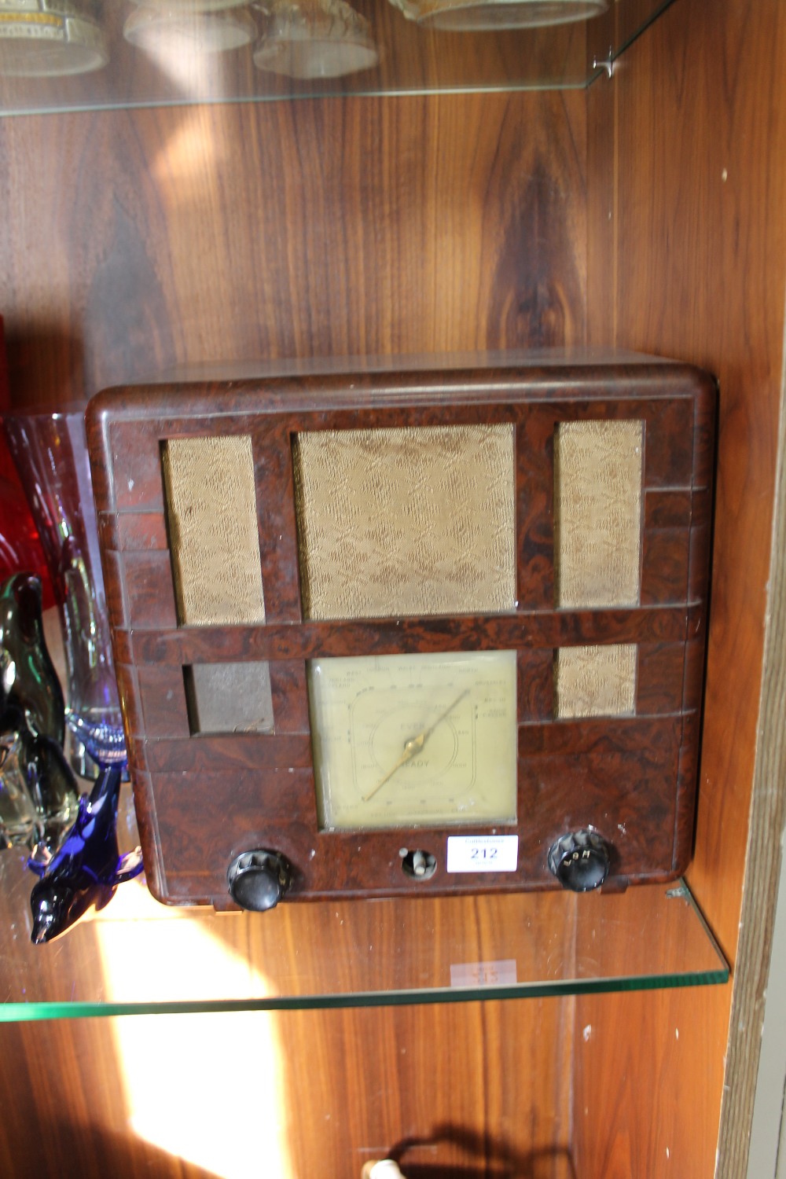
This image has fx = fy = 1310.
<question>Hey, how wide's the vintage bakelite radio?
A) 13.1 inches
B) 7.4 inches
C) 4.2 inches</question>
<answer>A) 13.1 inches</answer>
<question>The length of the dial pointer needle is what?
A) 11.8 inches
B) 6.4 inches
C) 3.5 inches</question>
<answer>C) 3.5 inches</answer>
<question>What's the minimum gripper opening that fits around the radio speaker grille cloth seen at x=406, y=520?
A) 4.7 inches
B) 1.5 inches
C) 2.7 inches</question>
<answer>A) 4.7 inches</answer>
